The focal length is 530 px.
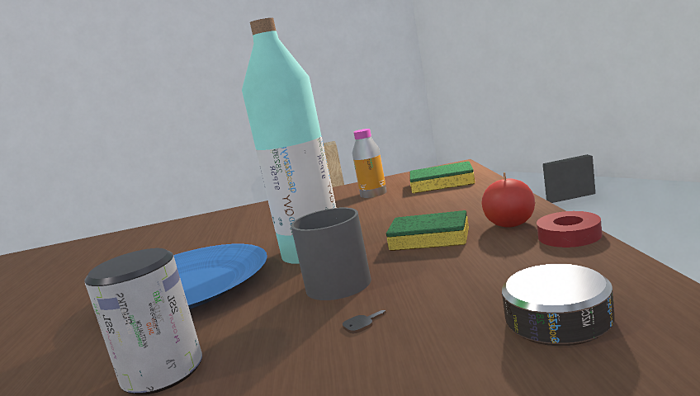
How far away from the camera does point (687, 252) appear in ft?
8.016

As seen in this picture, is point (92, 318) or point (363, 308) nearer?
point (363, 308)

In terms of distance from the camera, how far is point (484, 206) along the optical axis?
67.7 centimetres

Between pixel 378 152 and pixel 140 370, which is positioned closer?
pixel 140 370

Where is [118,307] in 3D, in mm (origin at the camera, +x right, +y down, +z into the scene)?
(-189, 89, 433)

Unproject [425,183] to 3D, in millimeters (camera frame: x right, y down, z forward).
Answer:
(131, -25, 924)

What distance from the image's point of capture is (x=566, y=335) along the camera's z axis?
1.321ft

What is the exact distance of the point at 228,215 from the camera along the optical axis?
3.412 feet

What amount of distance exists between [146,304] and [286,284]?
0.222 m

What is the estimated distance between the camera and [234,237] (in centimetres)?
88.3

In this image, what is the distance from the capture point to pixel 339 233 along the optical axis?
556 mm

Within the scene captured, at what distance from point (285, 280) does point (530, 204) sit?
12.45 inches

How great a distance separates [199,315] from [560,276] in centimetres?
38.5

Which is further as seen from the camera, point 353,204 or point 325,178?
point 353,204

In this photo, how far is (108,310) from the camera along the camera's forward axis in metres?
0.436

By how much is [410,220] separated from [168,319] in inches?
13.84

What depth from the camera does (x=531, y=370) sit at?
15.31 inches
